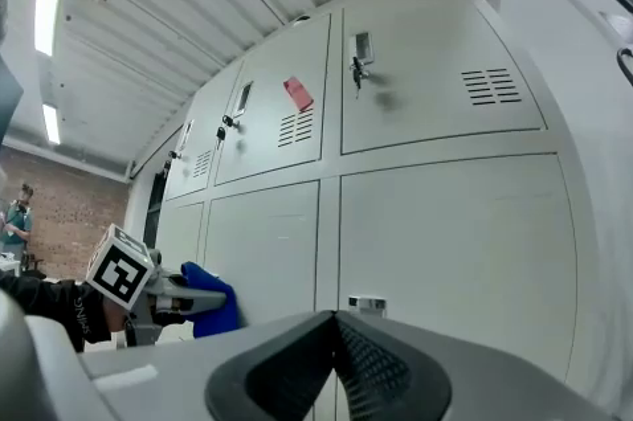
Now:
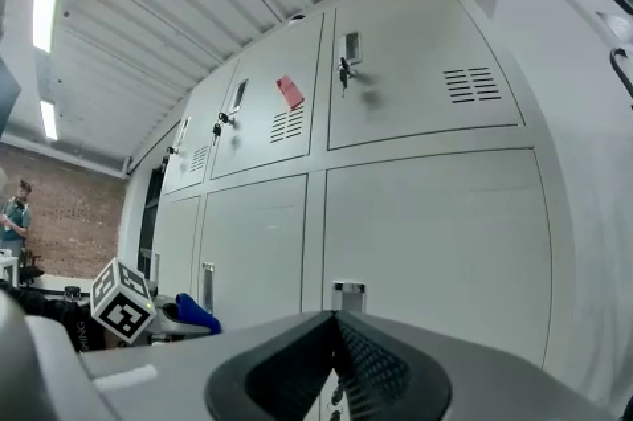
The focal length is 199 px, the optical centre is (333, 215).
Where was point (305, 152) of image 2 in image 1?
[316, 157]
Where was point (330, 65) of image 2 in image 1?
[340, 66]
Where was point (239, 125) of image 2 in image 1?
[244, 128]
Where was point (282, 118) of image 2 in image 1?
[291, 121]
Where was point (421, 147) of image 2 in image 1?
[442, 152]
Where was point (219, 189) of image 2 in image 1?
[224, 196]
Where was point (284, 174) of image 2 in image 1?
[293, 180]
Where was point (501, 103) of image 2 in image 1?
[522, 106]
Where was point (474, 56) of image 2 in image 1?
[491, 57]
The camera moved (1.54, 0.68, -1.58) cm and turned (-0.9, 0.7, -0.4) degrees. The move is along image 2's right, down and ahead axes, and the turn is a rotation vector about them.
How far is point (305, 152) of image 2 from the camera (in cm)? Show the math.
Match in image 1: (316, 157)
Lens distortion: small
Without the rotation = (316, 157) rotated by (0.9, -0.7, 0.4) degrees = (314, 153)
Shift in x = 314 - 305 = 9 px, too small to triangulate
Depth ≈ 29.6 cm
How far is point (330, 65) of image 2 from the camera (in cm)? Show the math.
Match in image 1: (340, 66)
Lens distortion: too large to triangulate
Depth ≈ 31.4 cm
